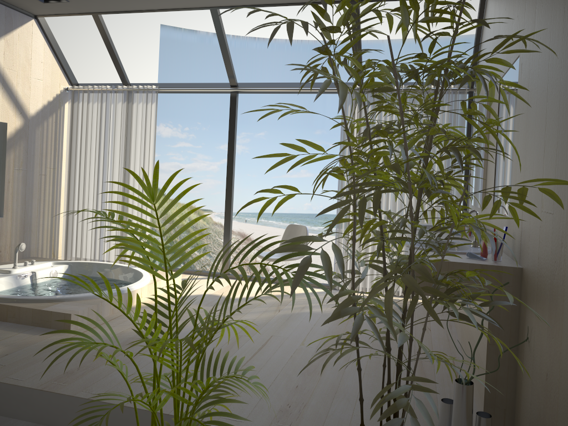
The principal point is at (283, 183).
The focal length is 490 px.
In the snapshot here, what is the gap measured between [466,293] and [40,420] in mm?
2263

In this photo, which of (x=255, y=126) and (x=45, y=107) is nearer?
(x=45, y=107)

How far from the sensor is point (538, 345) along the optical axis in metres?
1.91

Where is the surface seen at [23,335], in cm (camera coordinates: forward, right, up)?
(326, -173, -101)

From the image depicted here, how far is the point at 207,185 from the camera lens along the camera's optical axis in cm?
1531

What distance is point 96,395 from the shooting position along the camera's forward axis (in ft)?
8.07

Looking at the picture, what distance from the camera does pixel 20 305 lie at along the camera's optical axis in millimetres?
3517

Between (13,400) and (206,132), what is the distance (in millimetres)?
13051

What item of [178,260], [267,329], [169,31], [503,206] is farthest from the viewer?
[169,31]

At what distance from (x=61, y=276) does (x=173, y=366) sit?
407 cm

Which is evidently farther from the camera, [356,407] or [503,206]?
[503,206]

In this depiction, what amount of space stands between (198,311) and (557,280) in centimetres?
123

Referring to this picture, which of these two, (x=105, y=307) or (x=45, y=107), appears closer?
(x=105, y=307)

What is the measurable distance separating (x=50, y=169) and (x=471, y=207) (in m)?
4.56

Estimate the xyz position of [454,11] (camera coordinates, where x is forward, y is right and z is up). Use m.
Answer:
(1.32, 0.46, 0.46)

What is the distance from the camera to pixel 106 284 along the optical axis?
1.34 m

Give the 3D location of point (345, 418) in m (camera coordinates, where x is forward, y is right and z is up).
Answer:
(2.35, 0.30, -1.12)

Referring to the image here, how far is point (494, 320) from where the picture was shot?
48.2 inches

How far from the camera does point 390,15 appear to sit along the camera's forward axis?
4.86 ft

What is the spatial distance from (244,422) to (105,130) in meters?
4.27

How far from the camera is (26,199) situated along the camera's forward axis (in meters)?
5.33

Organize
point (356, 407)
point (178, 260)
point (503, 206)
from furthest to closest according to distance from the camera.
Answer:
point (503, 206), point (356, 407), point (178, 260)

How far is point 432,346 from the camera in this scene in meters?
3.45
